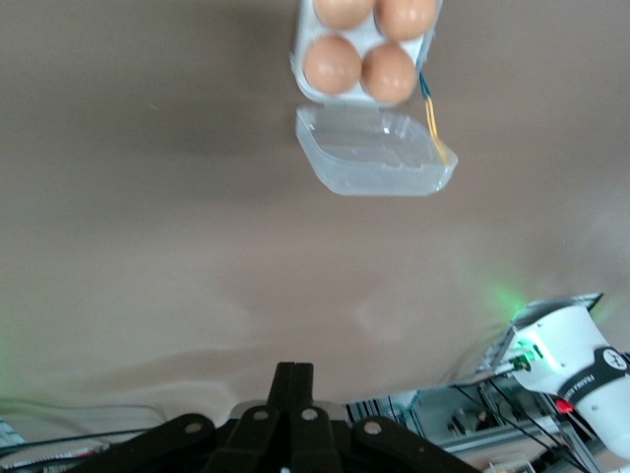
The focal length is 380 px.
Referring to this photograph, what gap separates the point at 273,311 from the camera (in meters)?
0.521

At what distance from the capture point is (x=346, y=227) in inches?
17.87

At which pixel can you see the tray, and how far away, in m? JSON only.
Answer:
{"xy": [297, 68], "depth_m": 0.296}

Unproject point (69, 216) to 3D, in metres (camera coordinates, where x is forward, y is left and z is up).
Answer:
(0.351, 0.231, 0.023)

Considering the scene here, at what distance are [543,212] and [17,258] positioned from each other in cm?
63.1

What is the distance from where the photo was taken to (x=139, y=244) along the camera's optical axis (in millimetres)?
393

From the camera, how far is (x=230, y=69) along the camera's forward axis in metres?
0.305

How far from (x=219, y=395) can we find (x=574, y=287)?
666mm

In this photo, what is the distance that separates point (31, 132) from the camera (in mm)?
297

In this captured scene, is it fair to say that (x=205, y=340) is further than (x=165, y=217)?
Yes

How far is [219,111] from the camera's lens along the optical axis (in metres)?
0.325

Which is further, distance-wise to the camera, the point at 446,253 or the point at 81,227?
the point at 446,253

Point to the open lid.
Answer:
(374, 164)

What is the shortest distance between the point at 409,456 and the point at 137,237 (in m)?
0.362

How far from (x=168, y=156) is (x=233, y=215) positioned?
90mm

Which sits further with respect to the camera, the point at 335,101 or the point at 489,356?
the point at 489,356

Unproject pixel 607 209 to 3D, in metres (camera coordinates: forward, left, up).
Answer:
(0.562, -0.431, 0.047)

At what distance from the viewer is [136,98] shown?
301 millimetres

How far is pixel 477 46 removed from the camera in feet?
1.136
